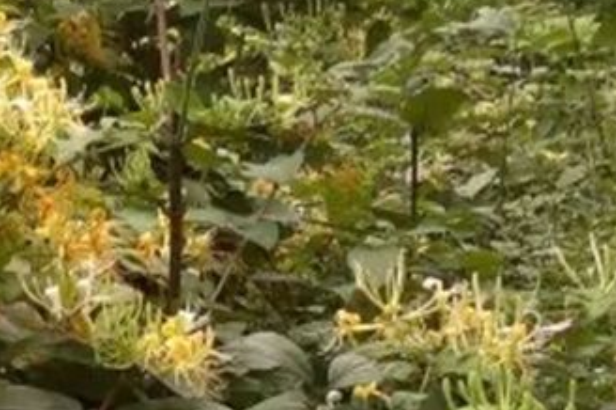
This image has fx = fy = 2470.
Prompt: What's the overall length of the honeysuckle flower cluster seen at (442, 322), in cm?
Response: ~13 cm

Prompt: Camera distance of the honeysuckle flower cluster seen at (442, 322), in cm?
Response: ~145 cm

